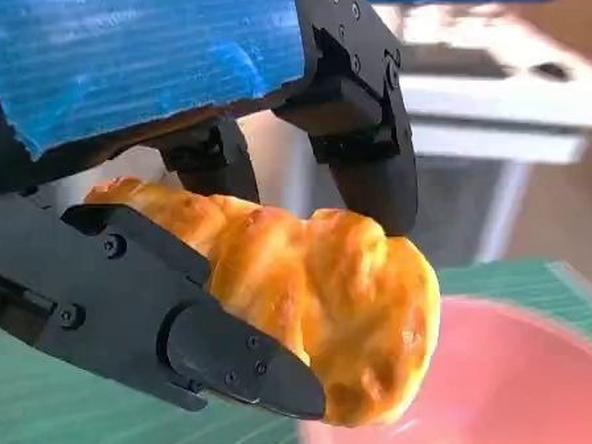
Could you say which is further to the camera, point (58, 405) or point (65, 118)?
point (58, 405)

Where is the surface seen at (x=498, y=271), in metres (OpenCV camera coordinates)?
(0.218, 0.053, 0.547)

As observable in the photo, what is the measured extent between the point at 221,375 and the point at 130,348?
0.069 feet

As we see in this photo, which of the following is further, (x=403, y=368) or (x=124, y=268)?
(x=403, y=368)

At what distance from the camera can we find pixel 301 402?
0.401 feet

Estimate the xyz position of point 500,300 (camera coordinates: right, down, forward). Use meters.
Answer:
(0.202, 0.078, 0.502)

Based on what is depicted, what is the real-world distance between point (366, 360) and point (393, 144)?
5.7cm

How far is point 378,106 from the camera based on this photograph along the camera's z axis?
128 millimetres

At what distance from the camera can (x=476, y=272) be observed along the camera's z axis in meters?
0.540

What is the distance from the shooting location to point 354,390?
0.433 ft

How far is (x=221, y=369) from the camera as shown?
10.2 centimetres

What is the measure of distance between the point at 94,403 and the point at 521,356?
11.49 inches

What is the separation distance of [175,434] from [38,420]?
0.301 ft

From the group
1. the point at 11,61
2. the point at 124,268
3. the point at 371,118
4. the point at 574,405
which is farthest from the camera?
the point at 574,405

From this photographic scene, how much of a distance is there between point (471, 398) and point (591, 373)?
0.080 metres

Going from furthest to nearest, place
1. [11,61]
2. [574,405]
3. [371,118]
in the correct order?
1. [574,405]
2. [371,118]
3. [11,61]

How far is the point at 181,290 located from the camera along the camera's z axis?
9.6 centimetres

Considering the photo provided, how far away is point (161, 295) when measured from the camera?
93 millimetres

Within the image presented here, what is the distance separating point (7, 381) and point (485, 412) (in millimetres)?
337

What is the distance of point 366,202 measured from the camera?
15.1 cm

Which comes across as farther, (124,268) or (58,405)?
(58,405)

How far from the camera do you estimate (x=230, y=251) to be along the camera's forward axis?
5.01 inches

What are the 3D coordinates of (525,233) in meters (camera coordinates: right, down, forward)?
(0.859, 0.042, 1.904)
